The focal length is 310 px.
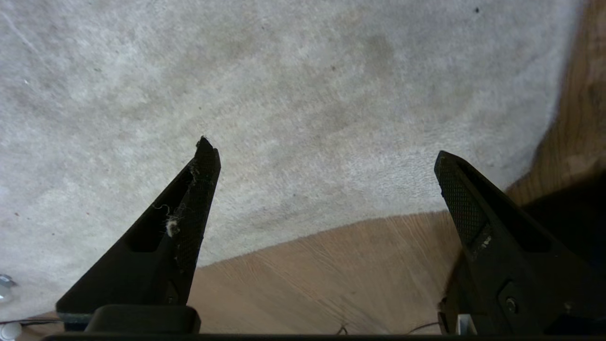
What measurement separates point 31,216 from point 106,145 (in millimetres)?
231

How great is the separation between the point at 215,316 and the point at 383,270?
18.35 inches

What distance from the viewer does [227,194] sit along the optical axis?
1.529 ft

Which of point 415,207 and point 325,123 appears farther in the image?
point 415,207

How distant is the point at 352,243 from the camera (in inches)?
22.77

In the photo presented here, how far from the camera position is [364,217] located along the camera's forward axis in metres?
0.523

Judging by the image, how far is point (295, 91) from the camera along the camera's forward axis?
0.340 m

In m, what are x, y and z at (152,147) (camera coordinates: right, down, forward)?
(-0.195, -0.035, 0.394)

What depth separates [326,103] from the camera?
353 millimetres

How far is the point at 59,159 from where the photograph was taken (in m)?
0.404

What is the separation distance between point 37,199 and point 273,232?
0.363m

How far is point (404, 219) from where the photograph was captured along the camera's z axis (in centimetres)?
54.2

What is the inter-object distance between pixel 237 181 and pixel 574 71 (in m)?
0.436

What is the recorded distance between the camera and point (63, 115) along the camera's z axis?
14.04 inches

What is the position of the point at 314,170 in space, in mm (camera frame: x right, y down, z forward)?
(15, -7, 434)

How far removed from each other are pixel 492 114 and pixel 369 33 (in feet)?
0.673

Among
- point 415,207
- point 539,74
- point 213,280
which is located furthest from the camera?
point 213,280

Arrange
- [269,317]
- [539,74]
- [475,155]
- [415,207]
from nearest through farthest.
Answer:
[539,74] → [475,155] → [415,207] → [269,317]

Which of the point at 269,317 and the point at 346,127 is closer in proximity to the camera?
the point at 346,127

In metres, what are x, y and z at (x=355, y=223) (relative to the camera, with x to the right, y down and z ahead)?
(0.091, 0.084, 0.535)

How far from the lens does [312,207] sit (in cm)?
49.3

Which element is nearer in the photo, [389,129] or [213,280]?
[389,129]

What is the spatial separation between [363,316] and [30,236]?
77.5 cm
